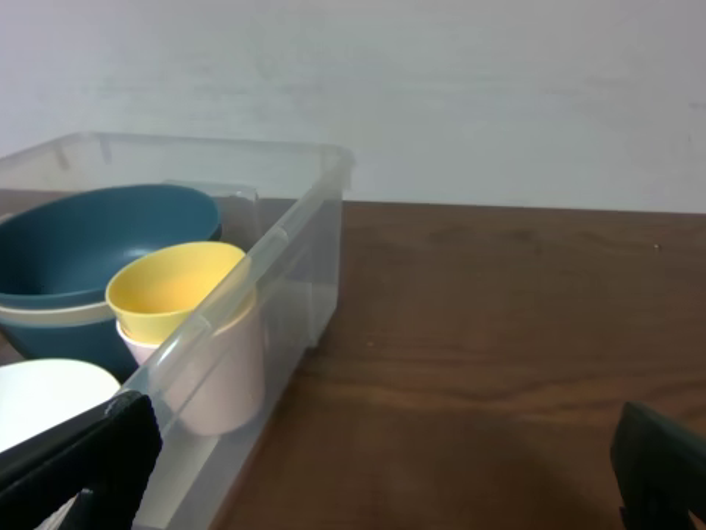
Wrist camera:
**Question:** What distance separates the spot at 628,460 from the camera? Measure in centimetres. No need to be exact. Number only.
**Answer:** 9

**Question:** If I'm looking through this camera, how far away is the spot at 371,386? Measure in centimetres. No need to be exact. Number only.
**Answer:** 33

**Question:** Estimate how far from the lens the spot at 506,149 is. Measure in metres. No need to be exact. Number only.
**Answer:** 0.54

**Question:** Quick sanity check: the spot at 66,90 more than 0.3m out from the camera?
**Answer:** Yes.

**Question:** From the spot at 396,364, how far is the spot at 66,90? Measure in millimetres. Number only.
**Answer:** 543

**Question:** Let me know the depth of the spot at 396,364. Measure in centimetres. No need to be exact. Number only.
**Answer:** 35

